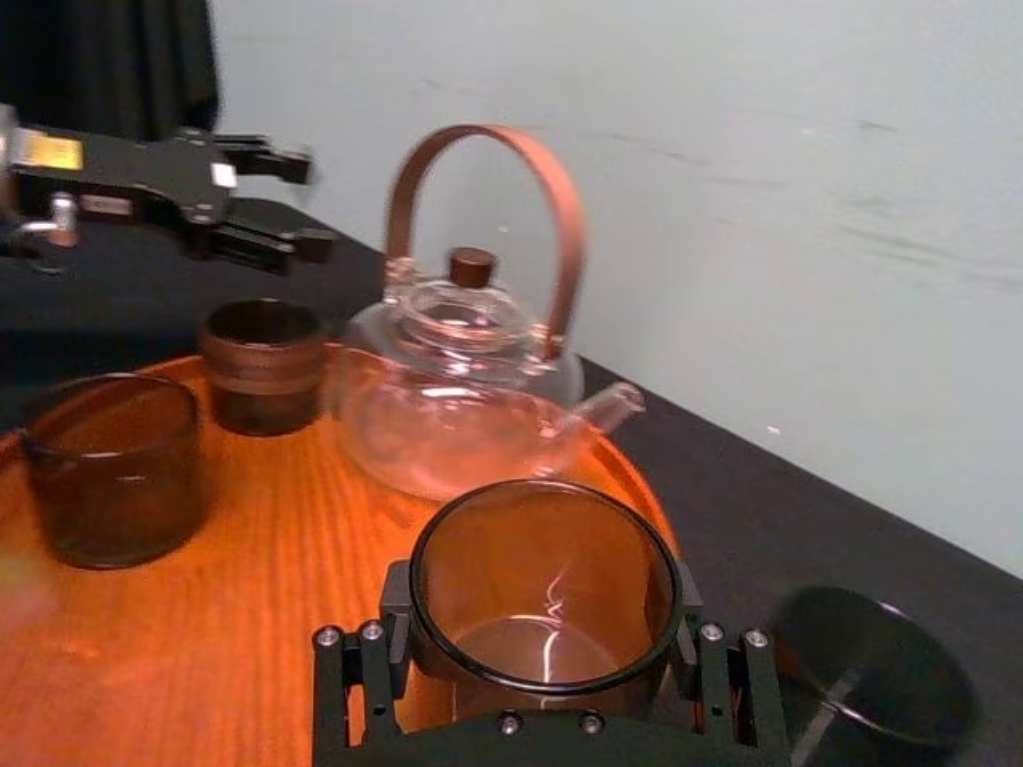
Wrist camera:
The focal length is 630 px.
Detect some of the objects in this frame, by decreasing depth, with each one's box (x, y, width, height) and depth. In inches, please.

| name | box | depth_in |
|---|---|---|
| brown ribbed cup | [200, 299, 126, 137] | 13.7 |
| glass teapot | [331, 125, 312, 375] | 12.5 |
| black glass cup | [774, 586, 206, 181] | 10.0 |
| round wooden tray | [0, 419, 675, 348] | 9.4 |

